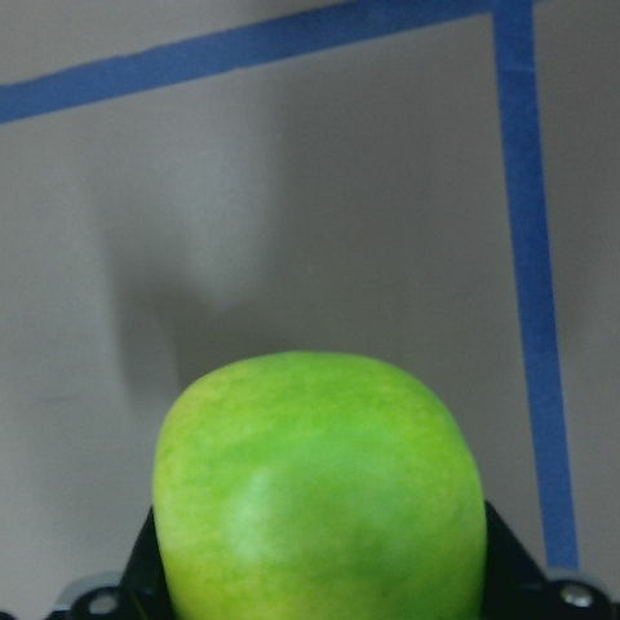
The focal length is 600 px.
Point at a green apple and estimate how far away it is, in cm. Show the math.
Pixel: (318, 496)
Edge pixels: (154, 485), (481, 485)
Span in pixels = 481 - 154 = 327 px
True span ≈ 8.0 cm
Distance = focal length * true span / span in pixels = 600 * 8.0 / 327 = 14.7 cm
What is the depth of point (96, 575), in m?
0.187
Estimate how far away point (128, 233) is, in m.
0.170
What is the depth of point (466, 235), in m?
0.166
